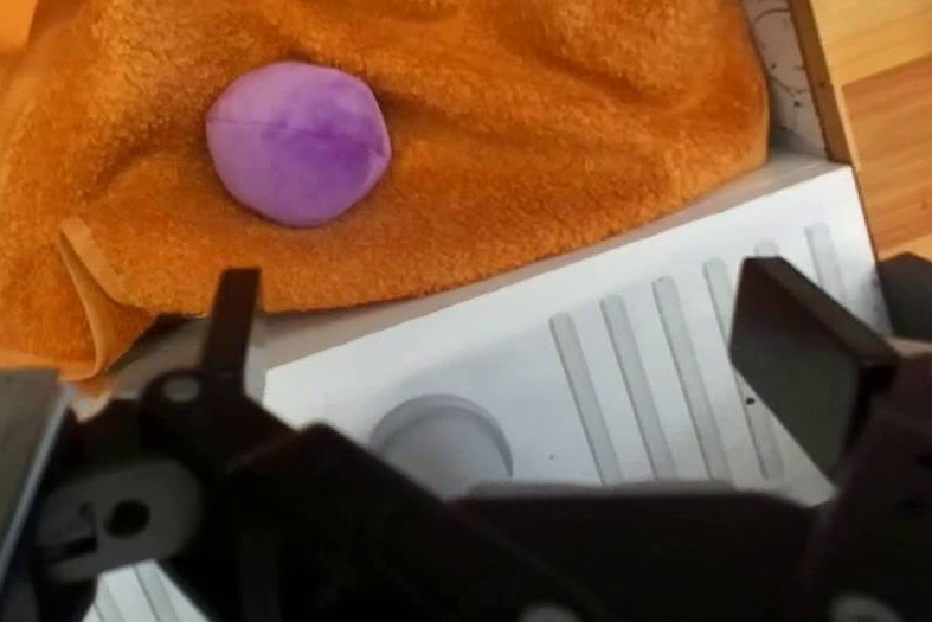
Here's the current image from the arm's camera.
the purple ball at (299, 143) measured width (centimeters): 6.1
